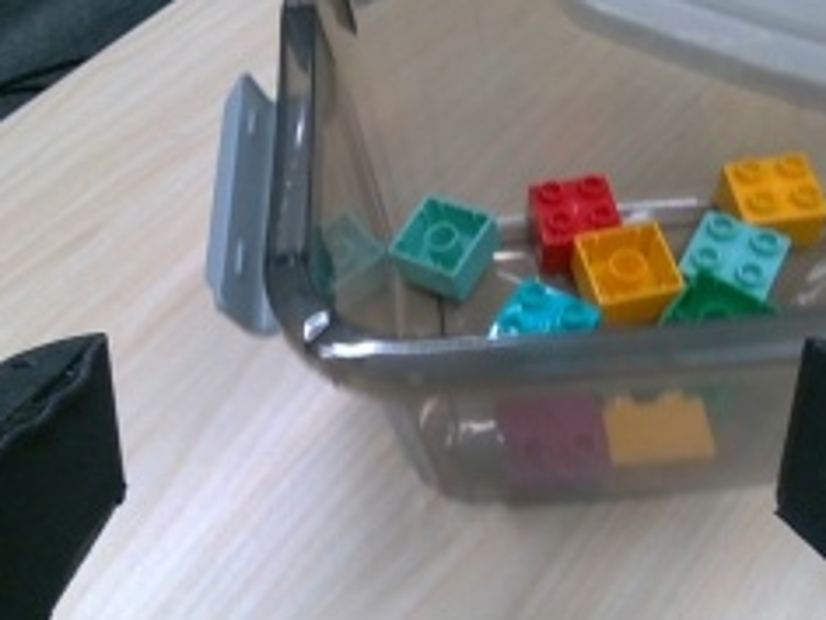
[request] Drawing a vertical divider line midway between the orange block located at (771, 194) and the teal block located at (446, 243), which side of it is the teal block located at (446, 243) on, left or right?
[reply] left
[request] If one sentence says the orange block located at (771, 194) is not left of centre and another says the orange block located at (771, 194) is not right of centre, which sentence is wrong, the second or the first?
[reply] the second
